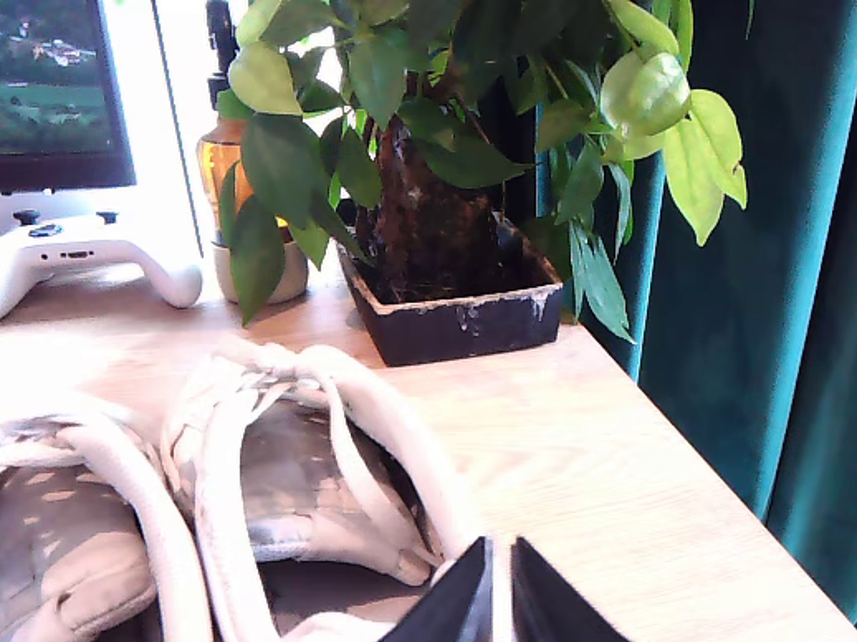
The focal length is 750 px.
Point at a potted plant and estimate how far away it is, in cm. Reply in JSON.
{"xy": [622, 123], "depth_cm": 37.4}
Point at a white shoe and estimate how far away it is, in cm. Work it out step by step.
Location: (300, 488)
Endpoints: (205, 567), (411, 407)
Apparent size = sqrt((411 - 205)^2 + (567 - 407)^2) = 261 px
Physical size: about 8.2 cm
Depth = focal length * physical size / apparent size = 750 * 8.2 / 261 = 23.6 cm
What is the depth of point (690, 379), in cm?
72.9
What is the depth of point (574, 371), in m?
0.461
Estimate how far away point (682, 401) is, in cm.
74.9
